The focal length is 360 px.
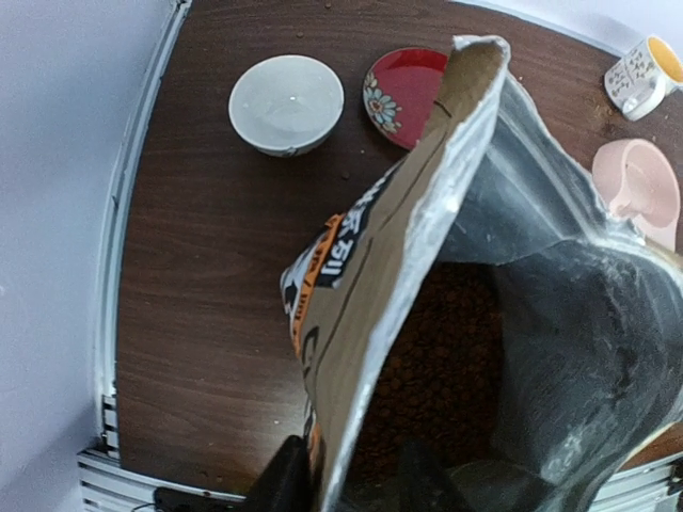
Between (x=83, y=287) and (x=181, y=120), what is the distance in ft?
0.803

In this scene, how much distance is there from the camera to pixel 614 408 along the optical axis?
11.4 centimetres

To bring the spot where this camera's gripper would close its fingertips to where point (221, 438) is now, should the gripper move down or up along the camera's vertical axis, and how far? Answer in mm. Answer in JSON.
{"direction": "down", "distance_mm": 141}

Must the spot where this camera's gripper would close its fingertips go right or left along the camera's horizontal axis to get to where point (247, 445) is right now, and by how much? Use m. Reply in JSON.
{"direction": "left", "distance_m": 0.118}

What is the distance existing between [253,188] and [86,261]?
238 millimetres

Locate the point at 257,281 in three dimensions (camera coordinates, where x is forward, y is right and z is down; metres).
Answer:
(0.377, -0.100, 0.015)

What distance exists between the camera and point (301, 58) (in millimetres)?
338

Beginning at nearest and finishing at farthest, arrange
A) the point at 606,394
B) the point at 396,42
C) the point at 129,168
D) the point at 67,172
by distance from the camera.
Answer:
the point at 606,394
the point at 67,172
the point at 129,168
the point at 396,42

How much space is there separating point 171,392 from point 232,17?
504mm

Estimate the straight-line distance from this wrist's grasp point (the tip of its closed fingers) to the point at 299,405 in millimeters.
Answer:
295

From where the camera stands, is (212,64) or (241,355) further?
(212,64)

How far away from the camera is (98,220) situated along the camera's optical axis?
0.386 metres

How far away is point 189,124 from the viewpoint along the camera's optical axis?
391 mm

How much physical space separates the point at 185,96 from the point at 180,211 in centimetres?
15.8

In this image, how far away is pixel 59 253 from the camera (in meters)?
0.318

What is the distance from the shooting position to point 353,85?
1.338 feet

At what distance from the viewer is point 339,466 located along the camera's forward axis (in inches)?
2.37

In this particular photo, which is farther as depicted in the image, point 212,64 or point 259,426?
point 212,64

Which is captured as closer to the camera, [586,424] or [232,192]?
[586,424]

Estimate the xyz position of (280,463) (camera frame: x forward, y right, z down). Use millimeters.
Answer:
(74, -17, 46)

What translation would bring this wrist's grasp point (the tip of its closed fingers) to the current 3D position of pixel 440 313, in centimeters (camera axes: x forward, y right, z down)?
(18.2, 6.9, -1.7)

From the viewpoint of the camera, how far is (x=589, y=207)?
81mm

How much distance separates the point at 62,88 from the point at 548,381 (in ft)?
1.694

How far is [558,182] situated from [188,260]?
0.375 meters

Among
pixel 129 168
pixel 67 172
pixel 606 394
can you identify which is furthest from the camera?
pixel 129 168

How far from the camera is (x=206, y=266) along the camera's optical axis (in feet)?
1.231

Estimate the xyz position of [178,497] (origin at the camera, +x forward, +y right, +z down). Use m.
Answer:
(0.338, -0.208, 0.278)
